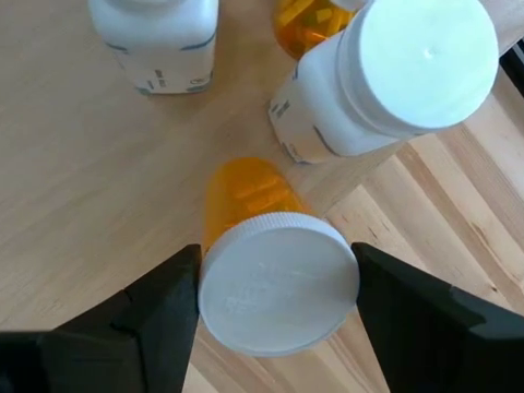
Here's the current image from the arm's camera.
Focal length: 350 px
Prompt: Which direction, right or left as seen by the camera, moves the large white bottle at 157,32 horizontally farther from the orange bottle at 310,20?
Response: Left

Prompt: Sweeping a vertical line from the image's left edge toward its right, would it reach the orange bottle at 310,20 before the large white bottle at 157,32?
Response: No

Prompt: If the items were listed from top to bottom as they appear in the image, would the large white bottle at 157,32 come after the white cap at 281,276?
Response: No

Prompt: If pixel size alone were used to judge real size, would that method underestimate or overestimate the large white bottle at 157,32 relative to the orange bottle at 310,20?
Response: Overestimate

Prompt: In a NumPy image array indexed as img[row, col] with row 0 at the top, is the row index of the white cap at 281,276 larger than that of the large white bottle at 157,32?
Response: Yes

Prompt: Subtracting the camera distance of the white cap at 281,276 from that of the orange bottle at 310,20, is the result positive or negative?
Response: Positive

